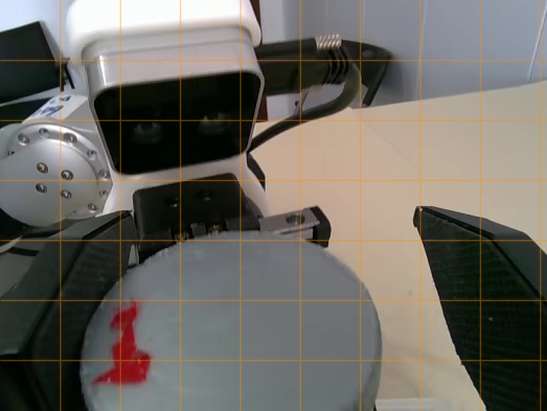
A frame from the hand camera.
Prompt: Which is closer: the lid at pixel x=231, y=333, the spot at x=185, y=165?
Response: lid at pixel x=231, y=333

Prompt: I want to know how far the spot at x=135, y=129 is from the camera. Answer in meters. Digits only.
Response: 0.104

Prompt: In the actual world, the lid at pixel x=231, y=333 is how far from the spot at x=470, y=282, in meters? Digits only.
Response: 0.047

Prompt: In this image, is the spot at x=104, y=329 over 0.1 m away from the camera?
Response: no

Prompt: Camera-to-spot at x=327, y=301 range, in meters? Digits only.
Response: 0.071

